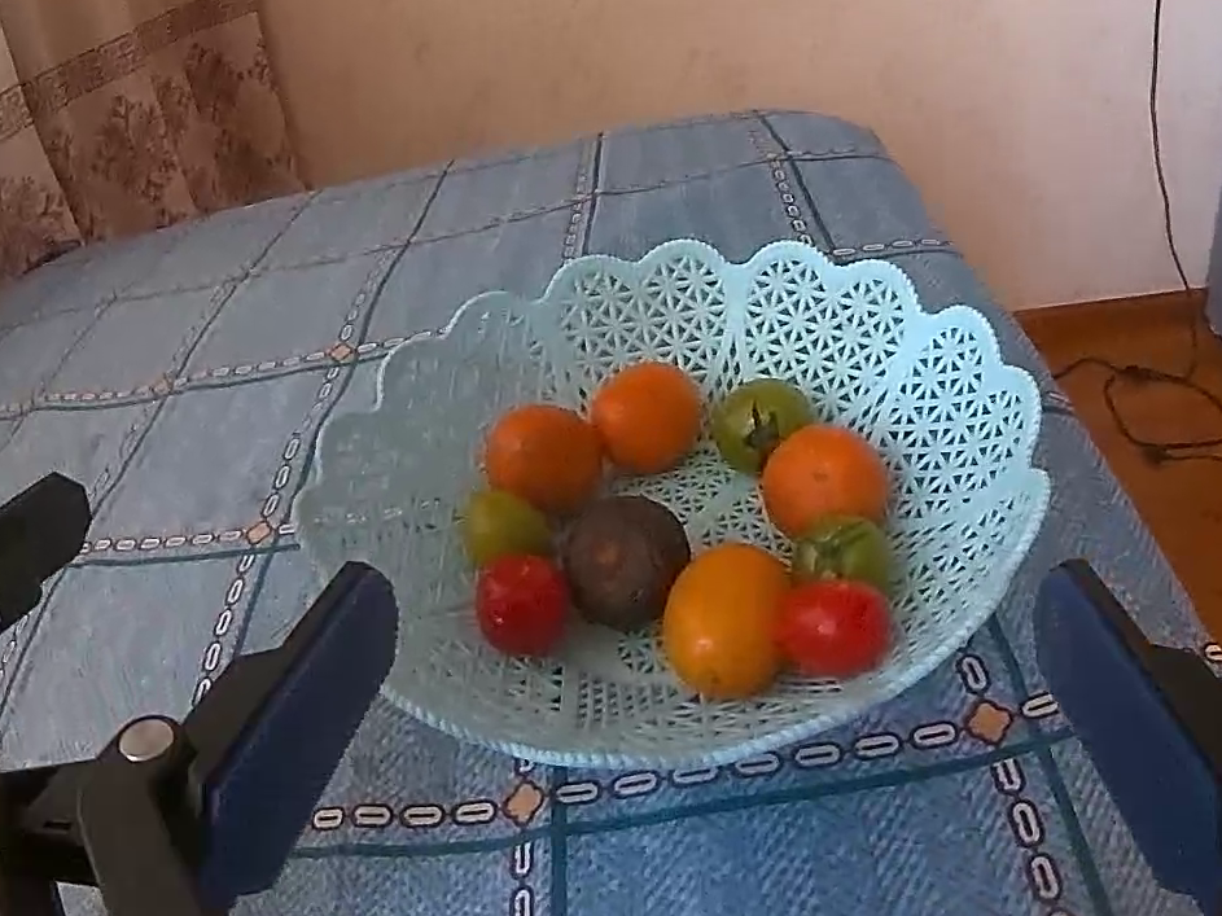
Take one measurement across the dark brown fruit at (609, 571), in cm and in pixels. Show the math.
Physical size ≈ 3.9 cm
Endpoints: (585, 618), (648, 498)
Size in pixels = sqrt((648 - 585)^2 + (618 - 498)^2) = 136 px
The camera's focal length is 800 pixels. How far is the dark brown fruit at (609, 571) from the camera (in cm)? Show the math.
Distance = focal length * physical size / size in pixels = 800 * 3.9 / 136 = 22.9 cm
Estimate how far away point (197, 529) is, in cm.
28.9
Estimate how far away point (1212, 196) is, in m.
1.33
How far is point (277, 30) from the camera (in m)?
1.10
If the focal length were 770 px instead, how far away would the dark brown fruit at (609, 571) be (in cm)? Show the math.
Distance = focal length * physical size / size in pixels = 770 * 3.9 / 136 = 22.1 cm
